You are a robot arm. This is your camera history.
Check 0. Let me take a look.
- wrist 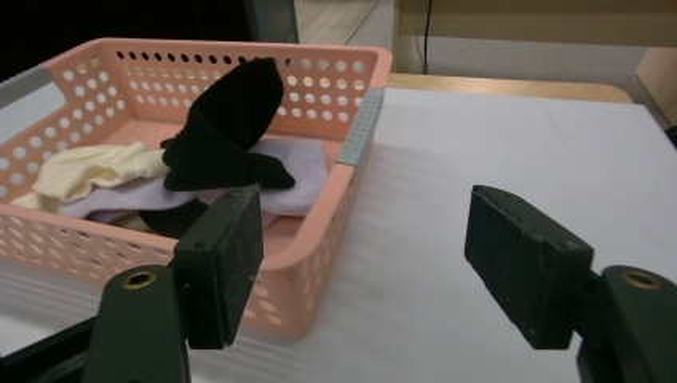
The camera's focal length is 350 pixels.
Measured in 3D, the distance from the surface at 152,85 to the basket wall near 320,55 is 18.5cm.
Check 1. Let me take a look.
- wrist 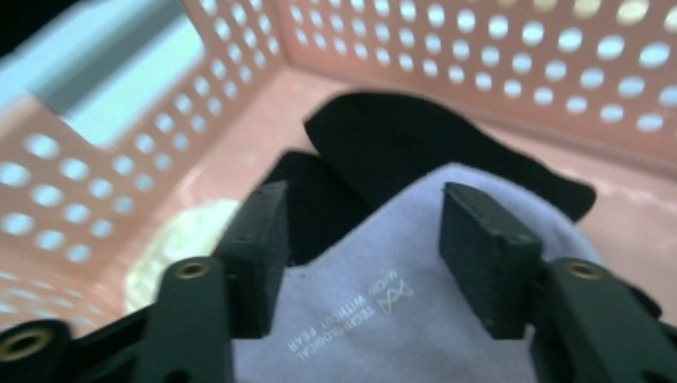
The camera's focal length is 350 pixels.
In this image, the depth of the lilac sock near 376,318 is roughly 12.5cm.
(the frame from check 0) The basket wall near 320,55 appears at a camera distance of 28.1cm.
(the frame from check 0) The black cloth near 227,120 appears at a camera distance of 26.0cm.
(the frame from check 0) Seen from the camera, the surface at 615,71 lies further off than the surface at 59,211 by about 154.7cm.
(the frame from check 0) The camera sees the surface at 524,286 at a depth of 7.5cm.
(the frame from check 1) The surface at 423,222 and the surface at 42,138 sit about 15.5cm from each other.
